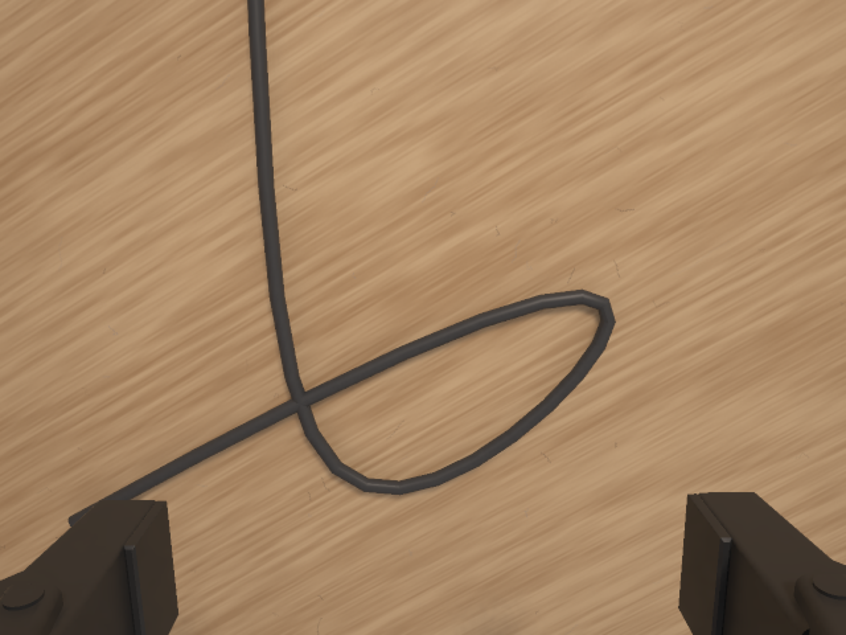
**Question:** Which way is the spot at pixel (685, 152) from the hand, and how far along each of the hand's axes? No need to be exact.
**Answer:** Right: 8 centimetres, up: 6 centimetres, forward: 11 centimetres

**Question:** How far must the arm move sideways so the gripper is aligned with the spot at pixel (72, 228)? No need to be exact.
**Answer:** Left: 11 centimetres

**Question:** in my own camera frame should I move up or down so I'm pointing straight at the spot at pixel (72, 228)
**Answer:** Up

**Question:** Left/right offset of the spot at pixel (483, 487) with respect to the end effector? No need to be exact.
**Answer:** Right: 2 centimetres

